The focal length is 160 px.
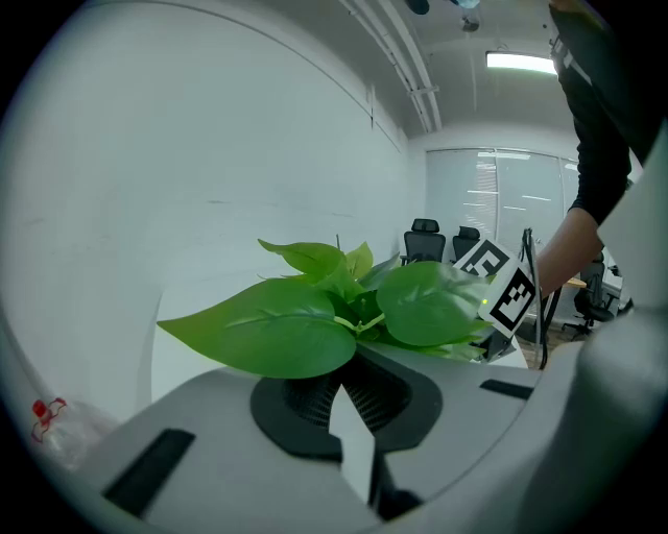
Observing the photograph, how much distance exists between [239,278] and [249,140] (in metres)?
0.603

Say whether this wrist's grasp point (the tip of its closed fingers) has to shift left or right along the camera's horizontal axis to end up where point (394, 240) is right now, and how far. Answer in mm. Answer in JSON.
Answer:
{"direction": "right", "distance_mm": 688}

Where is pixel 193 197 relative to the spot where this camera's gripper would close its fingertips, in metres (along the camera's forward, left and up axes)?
(0.315, 0.513, 0.298)

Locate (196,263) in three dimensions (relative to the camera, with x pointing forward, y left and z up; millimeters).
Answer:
(472, 510, 9)

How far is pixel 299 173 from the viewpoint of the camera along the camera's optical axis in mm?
741

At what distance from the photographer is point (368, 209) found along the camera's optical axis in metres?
1.282

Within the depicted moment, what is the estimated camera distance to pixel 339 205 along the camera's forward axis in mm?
1014

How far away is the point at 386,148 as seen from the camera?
4.539 ft

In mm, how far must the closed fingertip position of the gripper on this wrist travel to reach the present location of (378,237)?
1475

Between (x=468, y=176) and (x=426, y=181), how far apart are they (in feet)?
1.890

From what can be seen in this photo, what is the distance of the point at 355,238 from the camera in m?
1.203

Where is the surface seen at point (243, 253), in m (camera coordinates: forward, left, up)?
(0.609, 0.384, 0.050)

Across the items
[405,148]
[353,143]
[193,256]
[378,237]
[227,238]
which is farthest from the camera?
[405,148]

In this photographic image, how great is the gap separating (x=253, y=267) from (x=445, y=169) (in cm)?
249.5

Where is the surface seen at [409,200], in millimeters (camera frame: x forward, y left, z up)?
(2025, -1058, 927)

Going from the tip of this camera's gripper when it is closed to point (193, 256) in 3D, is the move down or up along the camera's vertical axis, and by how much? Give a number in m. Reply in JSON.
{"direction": "up", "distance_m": 0.089}

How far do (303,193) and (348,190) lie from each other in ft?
1.311

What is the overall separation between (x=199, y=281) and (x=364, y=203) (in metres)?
1.196

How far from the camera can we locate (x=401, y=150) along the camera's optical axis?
5.412 feet

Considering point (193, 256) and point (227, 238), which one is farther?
point (227, 238)

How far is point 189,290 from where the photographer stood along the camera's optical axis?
0.455 meters

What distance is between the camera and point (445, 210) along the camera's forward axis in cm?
181.5

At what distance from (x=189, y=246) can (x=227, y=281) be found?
0.197 meters

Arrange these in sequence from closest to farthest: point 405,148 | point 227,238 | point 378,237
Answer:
point 227,238
point 378,237
point 405,148

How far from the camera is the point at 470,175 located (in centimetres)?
151.7

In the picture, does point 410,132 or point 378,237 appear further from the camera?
point 410,132
